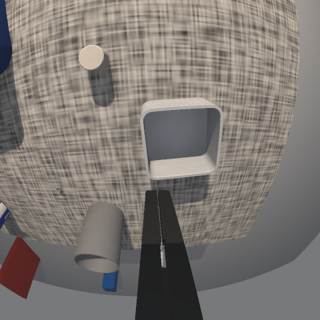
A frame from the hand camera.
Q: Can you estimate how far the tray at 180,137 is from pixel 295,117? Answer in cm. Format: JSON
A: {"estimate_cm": 158.9}
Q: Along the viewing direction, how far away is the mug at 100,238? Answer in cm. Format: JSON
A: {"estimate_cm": 23.3}
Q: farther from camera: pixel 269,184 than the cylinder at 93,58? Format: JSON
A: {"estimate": true}
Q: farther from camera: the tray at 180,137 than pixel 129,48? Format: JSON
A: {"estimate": true}
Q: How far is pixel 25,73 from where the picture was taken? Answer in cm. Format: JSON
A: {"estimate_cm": 17.1}
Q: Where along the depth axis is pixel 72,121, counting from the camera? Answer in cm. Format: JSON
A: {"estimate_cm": 22.1}
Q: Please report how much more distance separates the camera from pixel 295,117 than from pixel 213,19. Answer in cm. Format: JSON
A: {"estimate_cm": 101.7}
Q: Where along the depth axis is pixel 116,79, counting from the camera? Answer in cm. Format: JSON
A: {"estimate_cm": 20.0}
